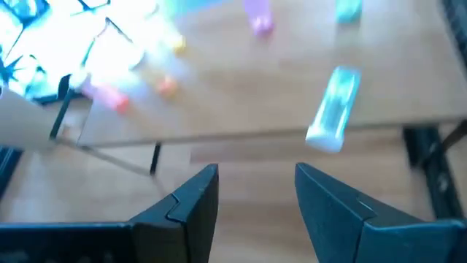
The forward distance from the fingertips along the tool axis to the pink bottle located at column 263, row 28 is 188 millimetres.
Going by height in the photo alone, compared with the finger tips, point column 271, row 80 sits higher.
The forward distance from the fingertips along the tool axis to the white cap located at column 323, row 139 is 68 millimetres.
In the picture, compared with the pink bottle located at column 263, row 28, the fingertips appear lower.
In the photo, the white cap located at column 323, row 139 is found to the right of the gripper.
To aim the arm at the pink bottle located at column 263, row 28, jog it 17 millimetres to the right and 72 millimetres up.
